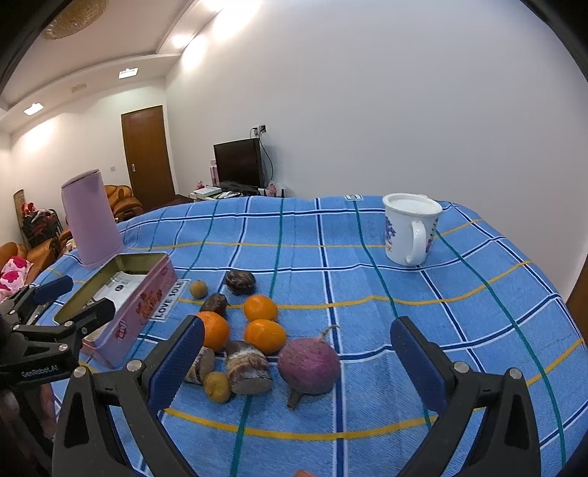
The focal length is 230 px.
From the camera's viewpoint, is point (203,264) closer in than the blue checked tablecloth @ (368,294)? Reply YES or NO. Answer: NO
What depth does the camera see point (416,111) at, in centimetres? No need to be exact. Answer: 89 cm
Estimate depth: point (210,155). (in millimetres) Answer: 2538 mm
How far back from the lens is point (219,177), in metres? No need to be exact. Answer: 2.26 m
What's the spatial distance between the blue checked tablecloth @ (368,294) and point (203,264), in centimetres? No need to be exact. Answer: 27 cm
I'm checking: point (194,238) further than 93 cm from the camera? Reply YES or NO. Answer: NO
